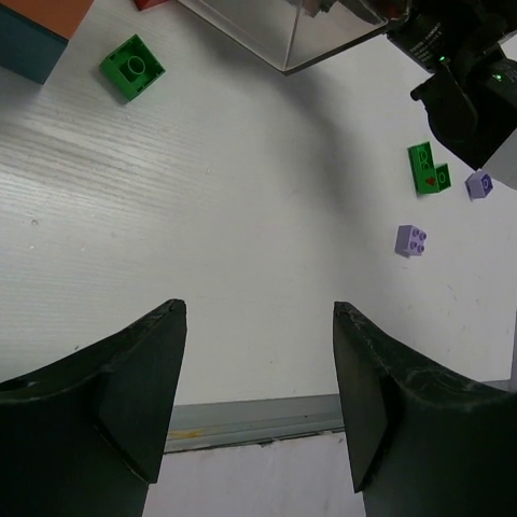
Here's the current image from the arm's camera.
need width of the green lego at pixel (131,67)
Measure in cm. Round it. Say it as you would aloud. Four centimetres.
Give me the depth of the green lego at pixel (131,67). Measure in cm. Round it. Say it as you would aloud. Thirty-one centimetres.
